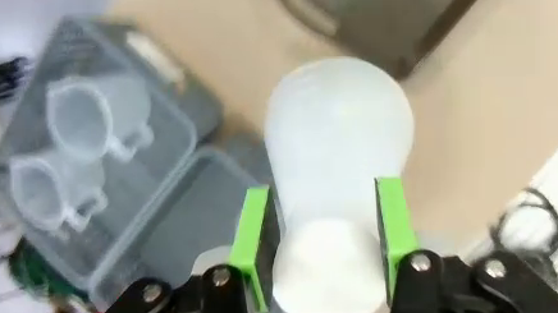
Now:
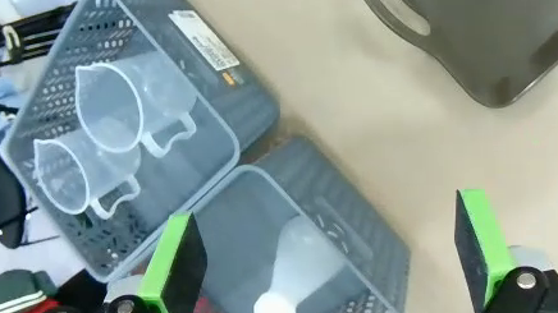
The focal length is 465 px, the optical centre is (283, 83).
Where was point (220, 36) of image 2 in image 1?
[166, 54]
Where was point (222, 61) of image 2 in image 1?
[172, 72]
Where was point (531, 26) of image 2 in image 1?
[422, 13]
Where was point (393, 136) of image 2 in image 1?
hidden
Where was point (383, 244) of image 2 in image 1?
hidden
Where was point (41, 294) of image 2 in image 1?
out of view
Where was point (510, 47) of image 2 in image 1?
[407, 33]
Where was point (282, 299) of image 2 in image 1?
hidden
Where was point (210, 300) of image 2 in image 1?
hidden
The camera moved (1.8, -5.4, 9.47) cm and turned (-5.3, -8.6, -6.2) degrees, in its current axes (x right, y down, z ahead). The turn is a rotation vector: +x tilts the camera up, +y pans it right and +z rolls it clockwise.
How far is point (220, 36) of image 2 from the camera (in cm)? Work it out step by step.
In image 1: (166, 54)
Lens distortion: small
With the camera's turn undone = (166, 54) rotated by (5.3, 8.6, 6.2) degrees = (243, 3)
Parallax in y = 3 - 36 = -33 px
Pixels from centre = 3 - 83 = -80 px
Depth = (focal length * move down - pixels from centre * move ahead) / parallax = (465 * (-5.4) - (-80) * 9.47) / (-33) = (-2511 - (-757.6)) / (-33) = -1753.4 / (-33) = 53.1 cm
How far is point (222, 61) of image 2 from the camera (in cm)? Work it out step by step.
In image 1: (172, 72)
Lens distortion: small
With the camera's turn undone = (172, 72) rotated by (5.3, 8.6, 6.2) degrees = (247, 21)
Parallax in y = 21 - 61 = -40 px
Pixels from centre = 21 - 83 = -62 px
Depth = (focal length * move down - pixels from centre * move ahead) / parallax = (465 * (-5.4) - (-62) * 9.47) / (-40) = (-2511 - (-587.14)) / (-40) = -1923.86 / (-40) = 48.1 cm
